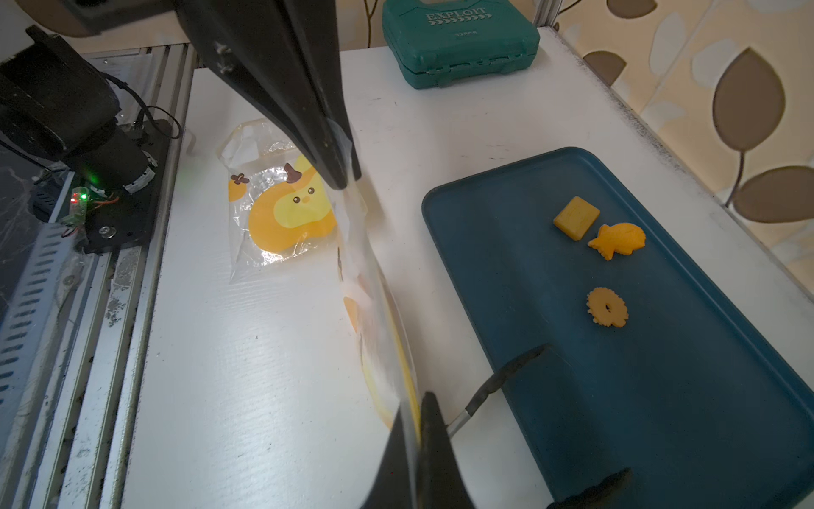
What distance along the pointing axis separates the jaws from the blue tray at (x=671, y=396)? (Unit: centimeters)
12.0 centimeters more.
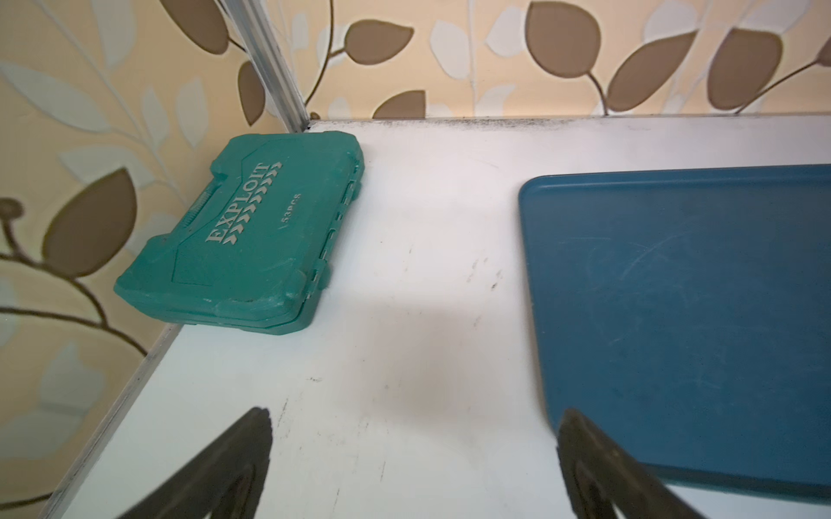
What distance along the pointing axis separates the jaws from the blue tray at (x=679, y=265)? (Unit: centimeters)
16.7 centimeters more.
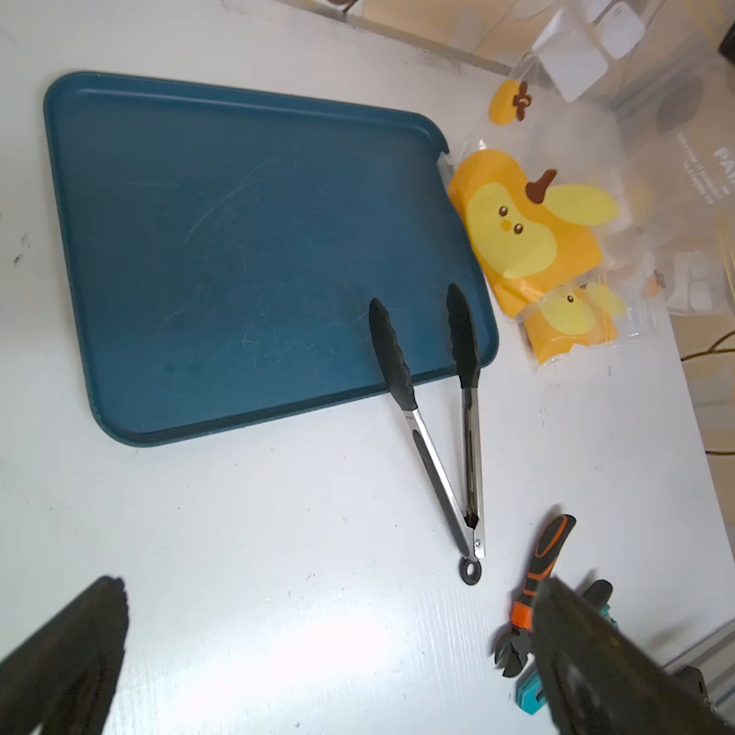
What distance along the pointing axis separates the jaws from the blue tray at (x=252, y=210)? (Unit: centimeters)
30.6 centimeters more.
